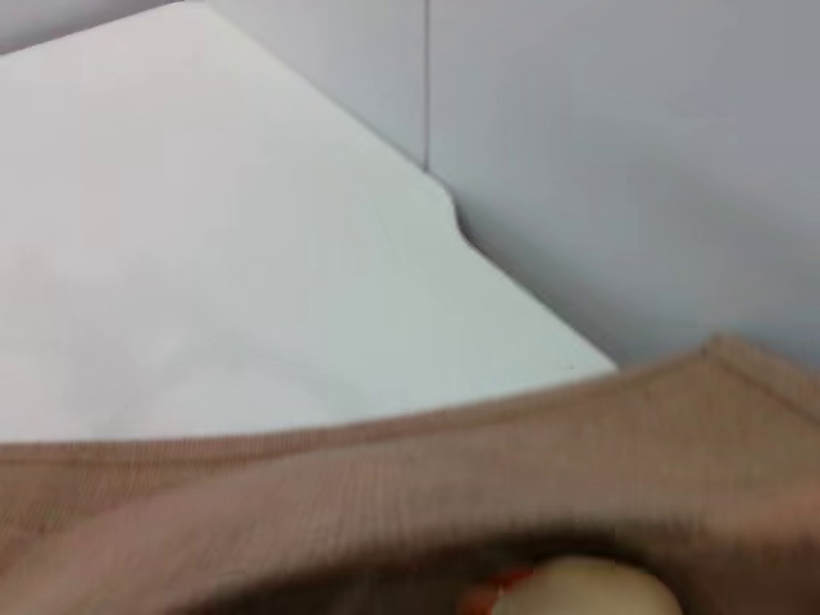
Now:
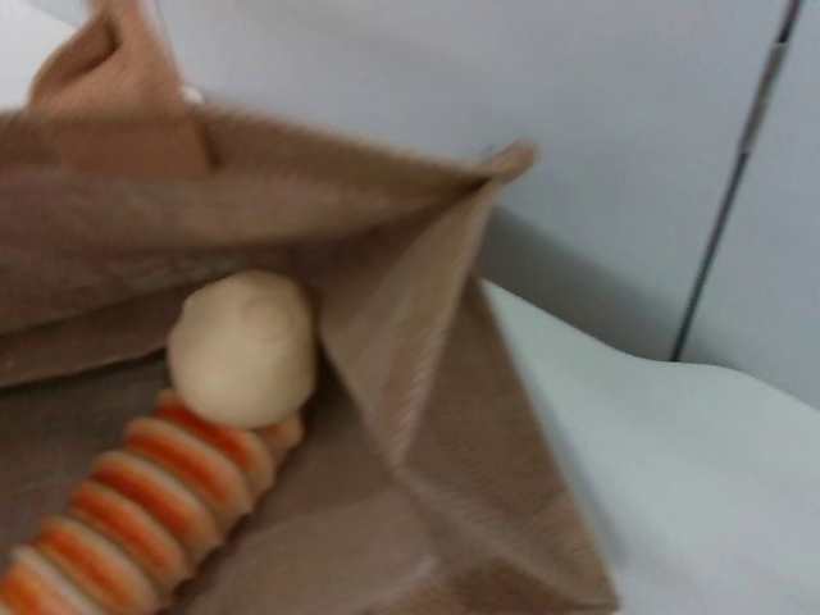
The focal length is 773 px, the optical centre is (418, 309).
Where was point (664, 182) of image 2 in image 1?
out of view
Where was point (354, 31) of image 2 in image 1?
[696, 185]
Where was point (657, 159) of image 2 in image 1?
out of view
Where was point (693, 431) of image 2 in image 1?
out of view
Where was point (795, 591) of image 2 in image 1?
out of view
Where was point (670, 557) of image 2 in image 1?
out of view
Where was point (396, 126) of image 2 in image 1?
[713, 293]
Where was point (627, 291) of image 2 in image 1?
out of view
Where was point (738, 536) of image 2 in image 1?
out of view
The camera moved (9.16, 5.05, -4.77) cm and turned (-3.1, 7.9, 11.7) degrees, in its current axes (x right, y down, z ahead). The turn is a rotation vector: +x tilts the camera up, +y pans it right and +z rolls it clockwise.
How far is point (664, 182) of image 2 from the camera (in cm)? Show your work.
In image 1: out of view, so can't triangulate
Depth ≈ 32.8 cm
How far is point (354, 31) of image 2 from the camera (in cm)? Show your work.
In image 1: (696, 185)
Lens distortion: small
Without the rotation = (696, 185) rotated by (3.1, -7.9, -11.7) degrees = (550, 105)
Disparity in x = 550 - 354 = 196 px
Pixels from centre = 550 - 418 = 132 px
Depth = (focal length × move right - pixels from centre × move ahead) / disparity = (773 × 9.16 - 132 × (-4.77)) / 196 = (7080.68 - (-629.64)) / 196 = 7710.32 / 196 = 39.3 cm
